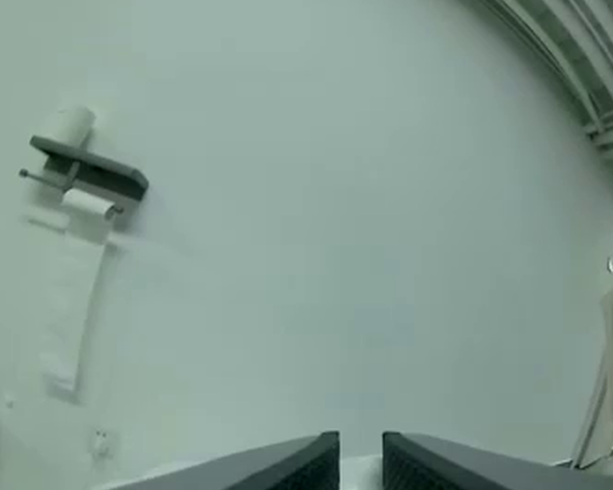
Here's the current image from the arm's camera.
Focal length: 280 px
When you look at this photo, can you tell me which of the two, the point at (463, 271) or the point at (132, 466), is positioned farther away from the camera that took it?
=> point at (463, 271)
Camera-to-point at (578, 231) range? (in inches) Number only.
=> 44.4
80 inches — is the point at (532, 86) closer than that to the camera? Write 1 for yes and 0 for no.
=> 1
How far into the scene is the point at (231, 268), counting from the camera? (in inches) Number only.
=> 26.4
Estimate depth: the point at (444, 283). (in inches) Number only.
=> 32.3
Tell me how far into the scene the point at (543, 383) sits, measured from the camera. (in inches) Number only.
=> 36.7
